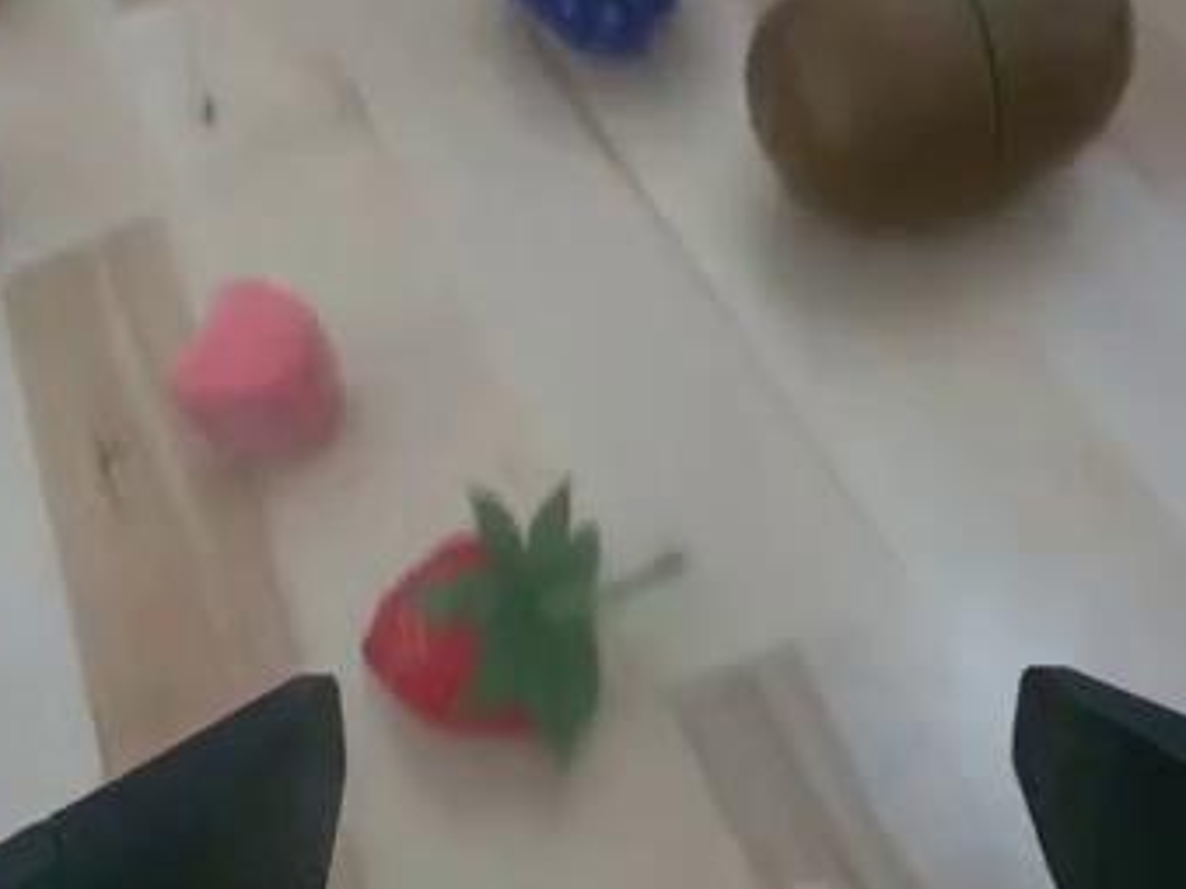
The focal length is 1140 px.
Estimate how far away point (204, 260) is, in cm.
24.5
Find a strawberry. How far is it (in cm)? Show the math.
Pixel: (481, 649)
Edges: (446, 729), (572, 515)
Size in the image = √((572 - 446)² + (729 - 515)²) = 248 px
Real size ≈ 3.7 cm
Distance = focal length × real size / size in the image = 1140 × 3.7 / 248 = 17.0 cm
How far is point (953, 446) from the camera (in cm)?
19.8
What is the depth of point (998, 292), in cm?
21.1
